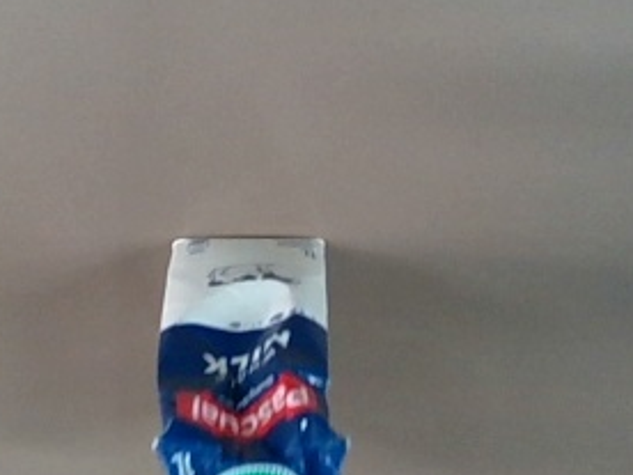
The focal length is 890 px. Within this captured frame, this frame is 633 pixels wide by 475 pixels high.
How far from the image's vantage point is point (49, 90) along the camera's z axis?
1.327 feet

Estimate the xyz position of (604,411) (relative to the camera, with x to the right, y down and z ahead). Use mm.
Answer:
(144, 88, 477)

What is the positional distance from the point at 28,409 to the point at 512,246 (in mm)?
262

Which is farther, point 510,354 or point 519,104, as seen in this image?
point 510,354

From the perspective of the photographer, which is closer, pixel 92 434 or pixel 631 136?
pixel 631 136

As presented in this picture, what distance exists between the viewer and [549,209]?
43.9 centimetres

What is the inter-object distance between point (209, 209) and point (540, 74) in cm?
16.4

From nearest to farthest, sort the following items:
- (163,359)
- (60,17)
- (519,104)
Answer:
1. (163,359)
2. (60,17)
3. (519,104)

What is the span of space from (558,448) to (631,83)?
0.190 meters

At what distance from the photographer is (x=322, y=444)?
0.881 feet

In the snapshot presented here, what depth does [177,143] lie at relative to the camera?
417mm

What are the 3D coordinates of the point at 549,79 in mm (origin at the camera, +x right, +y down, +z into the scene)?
(104, -72, 418)

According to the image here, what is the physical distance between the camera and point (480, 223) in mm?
440

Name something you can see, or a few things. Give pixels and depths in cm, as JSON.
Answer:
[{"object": "milk", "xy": [248, 453], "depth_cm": 27.3}]

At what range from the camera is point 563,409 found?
47.6cm

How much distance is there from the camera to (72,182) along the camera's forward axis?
42.0 centimetres

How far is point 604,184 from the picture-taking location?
1.432 ft

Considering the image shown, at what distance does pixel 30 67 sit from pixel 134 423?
19.4 centimetres
